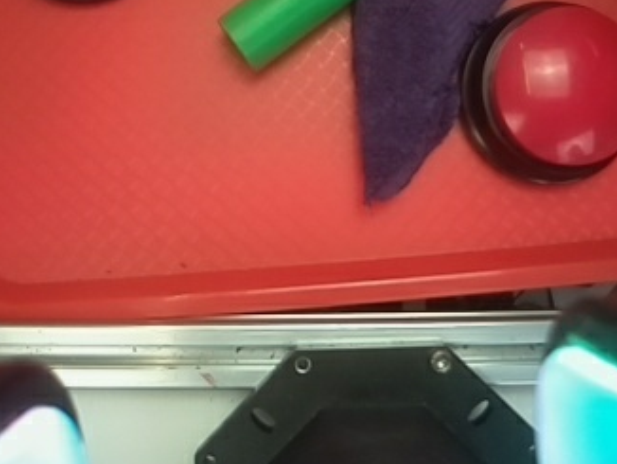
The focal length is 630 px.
Quick one: depth of the purple cloth located at column 409, row 72? Answer in a sentence.

In camera coordinates, the purple cloth located at column 409, row 72 has a depth of 27.9 cm.

What's the distance to the red button located at column 563, row 88 from the camera position? Answer in a sentence.

The red button located at column 563, row 88 has a depth from the camera of 26.5 cm.

What depth does the camera see the small green cylinder located at column 286, row 4 at? Answer in a sentence.

The camera's distance to the small green cylinder located at column 286, row 4 comes out to 26.8 cm.

Find the distance between the red button located at column 563, row 88 and the red tray located at column 122, row 226. Answer in a sentence.

Measured in 3D, the distance from the red button located at column 563, row 88 to the red tray located at column 122, row 226 is 21.2 cm.

Could you check if the spot at pixel column 474, row 107 is closer to the camera than 10 cm?

nope

Report the depth value at the red tray located at column 122, row 226. Answer in a sentence.

The distance from the camera to the red tray located at column 122, row 226 is 30.0 cm.

Give me the depth of the spot at pixel column 536, row 146. Answer in a sentence.

The spot at pixel column 536, row 146 lies at roughly 27.0 cm from the camera.

Work out how far the spot at pixel column 133, row 125 is from the camera's viewpoint. Answer in a sentence.

The camera is separated from the spot at pixel column 133, row 125 by 29.8 cm.

